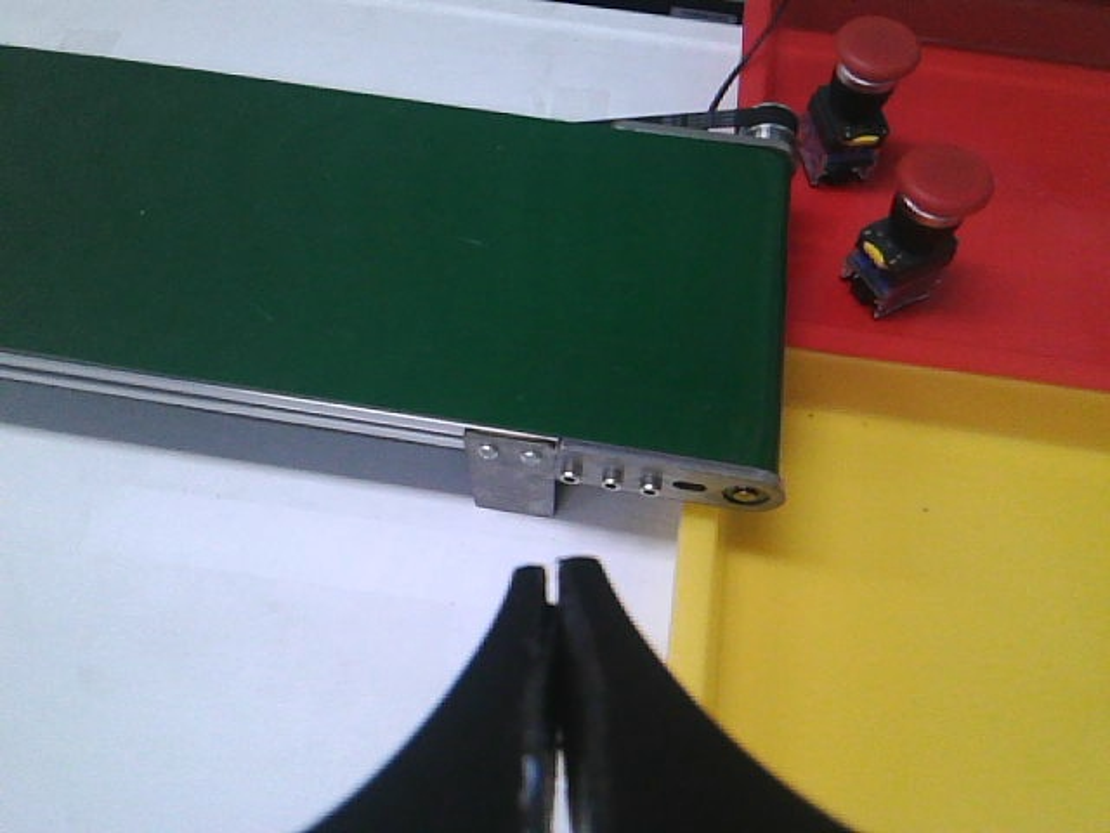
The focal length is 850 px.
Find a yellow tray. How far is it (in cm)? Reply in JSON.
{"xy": [895, 634], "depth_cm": 33.6}
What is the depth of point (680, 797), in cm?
6.4
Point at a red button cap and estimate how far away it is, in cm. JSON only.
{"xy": [876, 47], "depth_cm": 38.6}
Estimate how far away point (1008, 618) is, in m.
0.339
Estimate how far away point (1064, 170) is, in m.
0.453
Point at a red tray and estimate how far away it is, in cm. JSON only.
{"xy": [1018, 308], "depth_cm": 41.1}
